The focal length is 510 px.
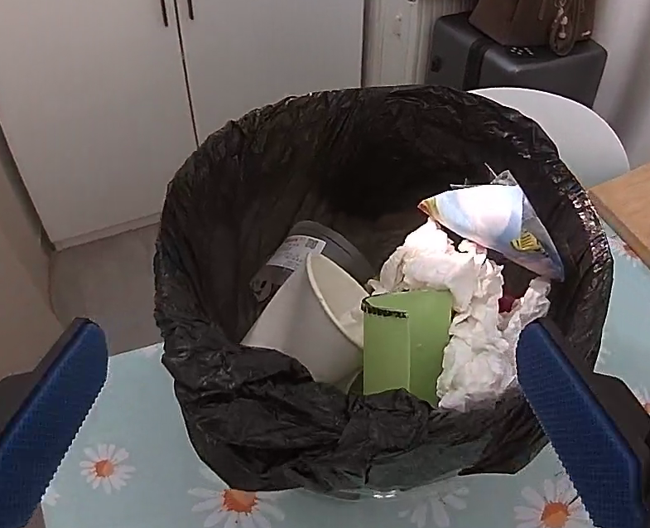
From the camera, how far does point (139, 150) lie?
1.28m

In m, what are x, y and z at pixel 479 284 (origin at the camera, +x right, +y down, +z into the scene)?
(0.088, 0.014, 0.284)

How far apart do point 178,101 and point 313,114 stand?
1.02 meters

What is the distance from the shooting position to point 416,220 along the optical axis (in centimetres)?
40.3

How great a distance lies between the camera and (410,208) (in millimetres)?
396

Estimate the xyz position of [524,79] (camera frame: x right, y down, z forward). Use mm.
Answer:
(419, -369, 951)

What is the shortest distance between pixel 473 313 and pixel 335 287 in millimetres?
83

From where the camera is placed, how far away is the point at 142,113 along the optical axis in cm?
120.1

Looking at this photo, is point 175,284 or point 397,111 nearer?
point 175,284

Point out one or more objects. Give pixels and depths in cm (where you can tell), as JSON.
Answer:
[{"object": "cup", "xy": [324, 317], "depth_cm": 28.0}, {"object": "trash bin", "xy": [382, 296]}]

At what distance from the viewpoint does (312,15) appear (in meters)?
1.20

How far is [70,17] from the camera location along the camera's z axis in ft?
3.08

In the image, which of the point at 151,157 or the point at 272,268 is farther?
the point at 151,157

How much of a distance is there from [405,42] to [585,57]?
458 mm

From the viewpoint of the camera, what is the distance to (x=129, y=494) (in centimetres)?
32.5

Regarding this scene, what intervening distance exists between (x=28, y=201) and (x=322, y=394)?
139.8 centimetres

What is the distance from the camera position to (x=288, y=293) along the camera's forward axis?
0.31 m

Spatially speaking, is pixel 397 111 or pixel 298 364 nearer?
pixel 298 364
